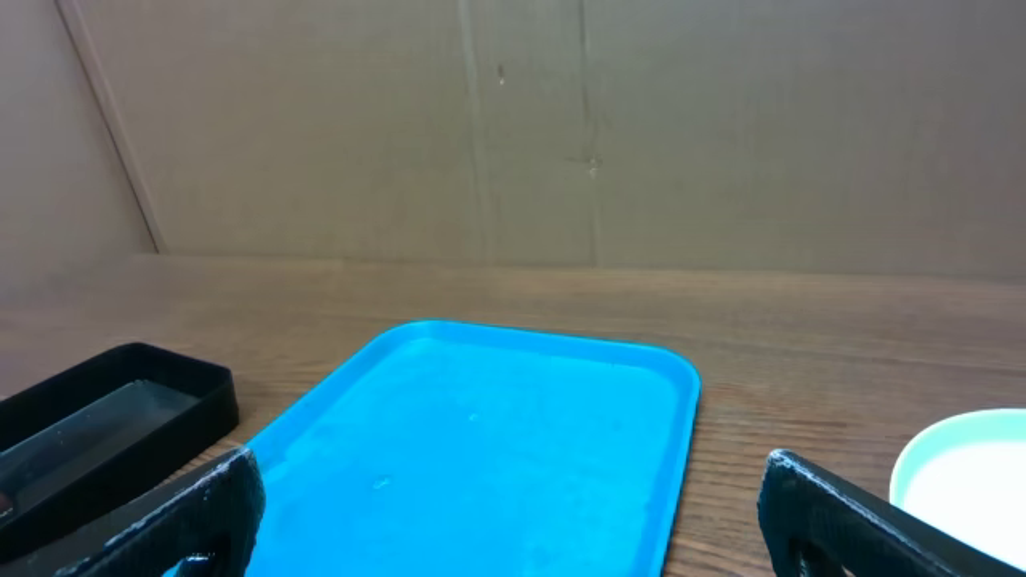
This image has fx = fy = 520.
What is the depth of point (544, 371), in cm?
44.5
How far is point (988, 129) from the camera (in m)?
0.459
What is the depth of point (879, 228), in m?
0.520
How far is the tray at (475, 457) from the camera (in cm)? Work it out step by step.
Real size ~ 31.2 cm
Opposite edges: (254, 448), (686, 448)
Size in the image = 686 - 254 = 432 px
Depth = focal length * real size / size in the image = 520 * 31.2 / 432 = 37.6 cm
